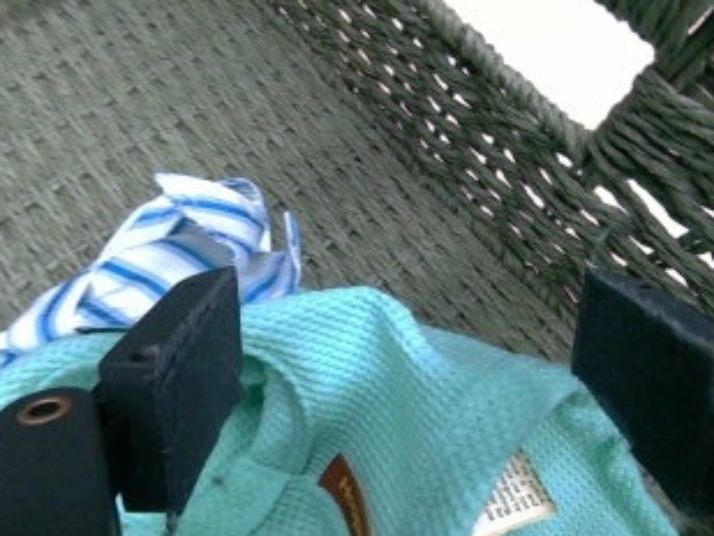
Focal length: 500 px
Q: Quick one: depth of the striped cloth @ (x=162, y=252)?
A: roughly 5.4 inches
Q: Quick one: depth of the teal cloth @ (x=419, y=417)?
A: roughly 4.8 inches
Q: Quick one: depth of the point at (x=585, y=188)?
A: roughly 5.0 inches
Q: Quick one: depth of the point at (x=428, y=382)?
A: roughly 4.8 inches
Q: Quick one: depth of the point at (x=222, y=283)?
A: roughly 3.5 inches
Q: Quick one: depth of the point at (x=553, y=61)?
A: roughly 8.8 inches
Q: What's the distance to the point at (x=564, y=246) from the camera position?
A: roughly 5.9 inches
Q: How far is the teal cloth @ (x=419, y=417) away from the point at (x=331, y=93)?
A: roughly 5.4 inches
